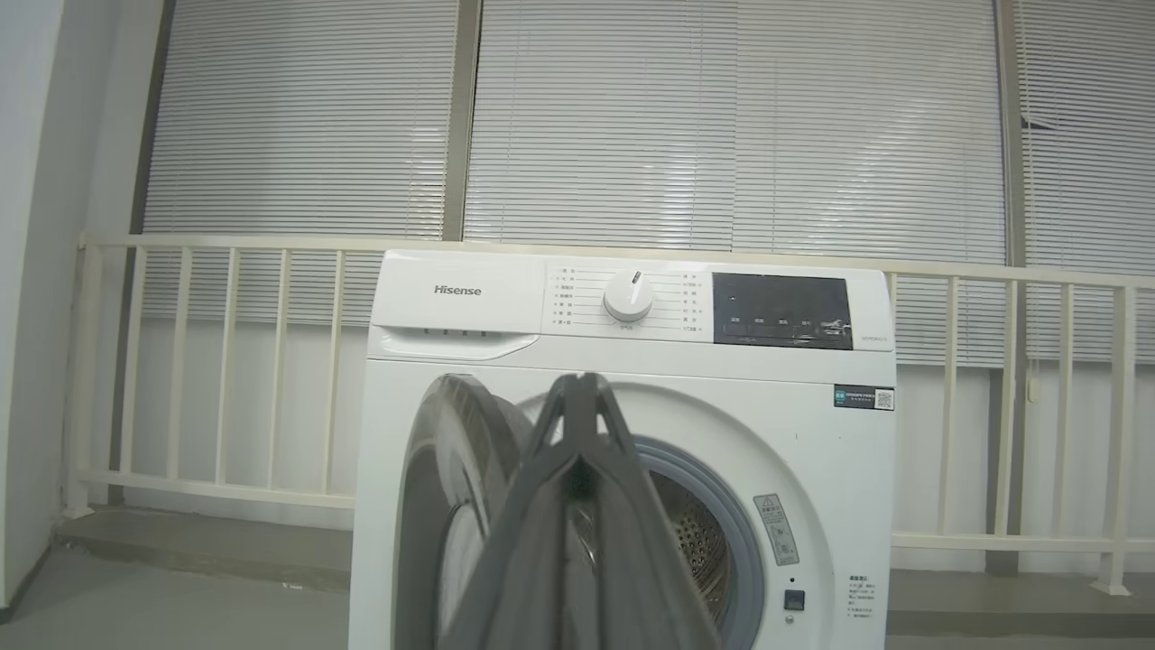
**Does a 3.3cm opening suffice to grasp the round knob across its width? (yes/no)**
No.

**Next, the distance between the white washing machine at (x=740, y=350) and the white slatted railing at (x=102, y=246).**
196.4cm.

